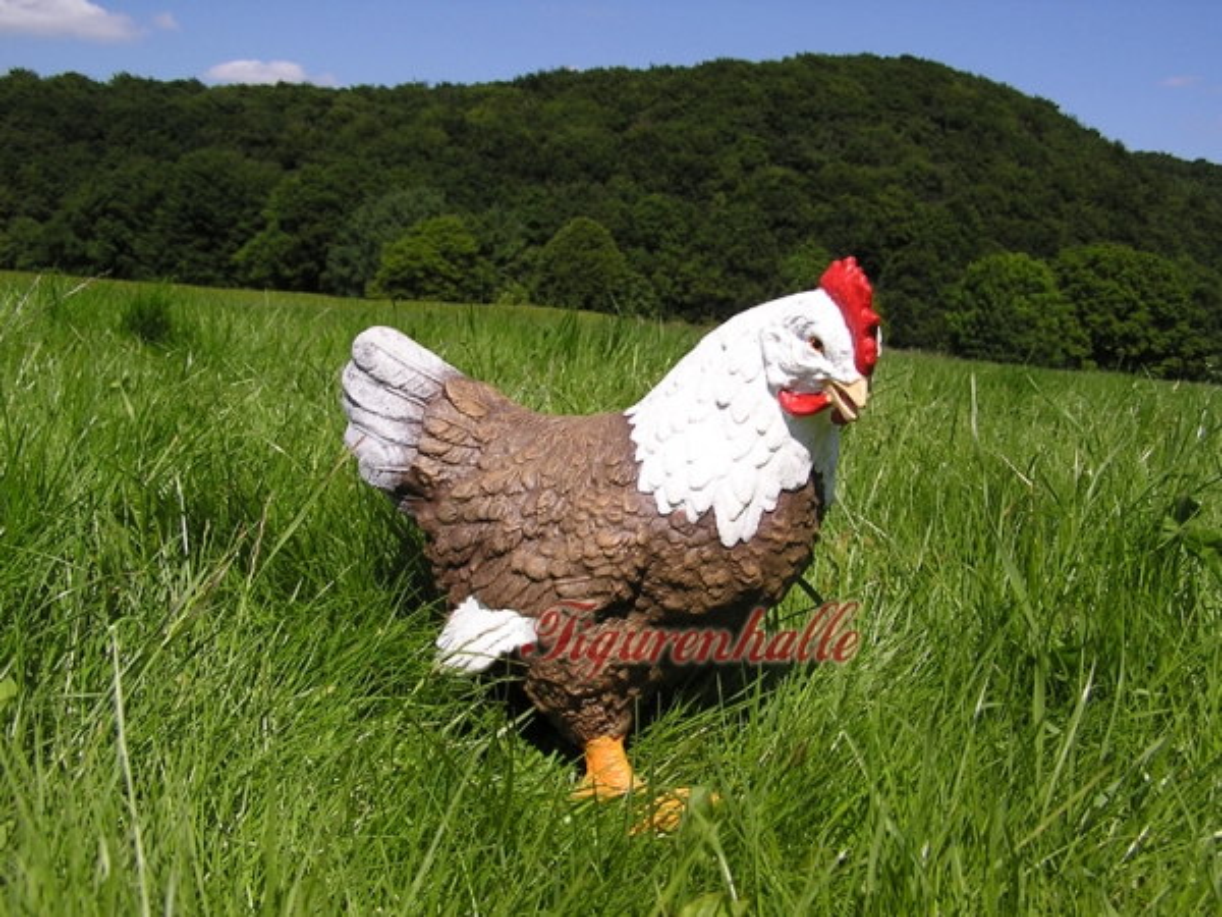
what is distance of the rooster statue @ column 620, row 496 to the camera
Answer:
Around 0.927 metres.
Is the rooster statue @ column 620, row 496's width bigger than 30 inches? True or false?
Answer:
False.
